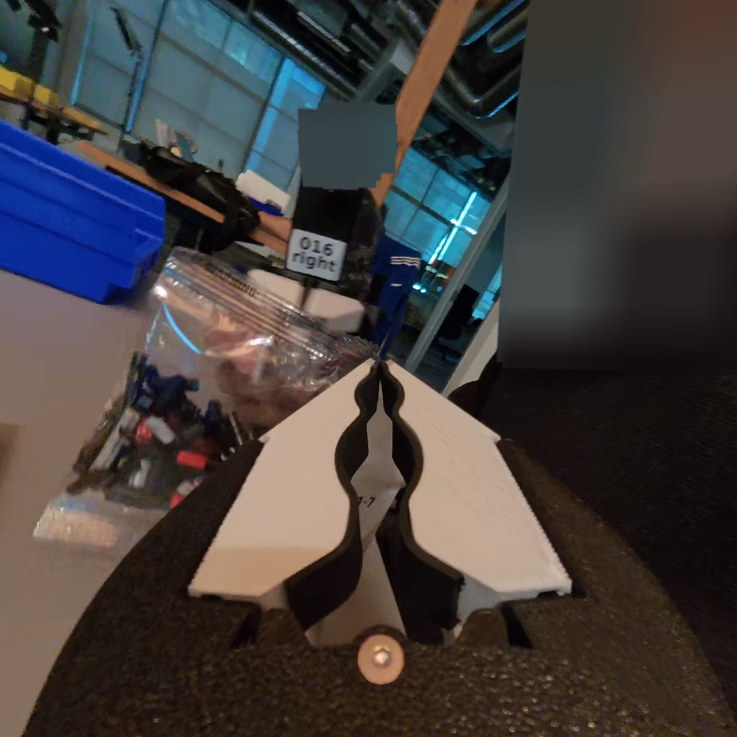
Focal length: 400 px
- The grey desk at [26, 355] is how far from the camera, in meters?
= 0.287
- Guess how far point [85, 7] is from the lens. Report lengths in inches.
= 208.9
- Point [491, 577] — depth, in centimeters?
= 6.2
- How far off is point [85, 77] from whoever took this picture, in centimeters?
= 548.9
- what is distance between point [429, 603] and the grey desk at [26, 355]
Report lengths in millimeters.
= 329
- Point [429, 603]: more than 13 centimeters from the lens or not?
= No.
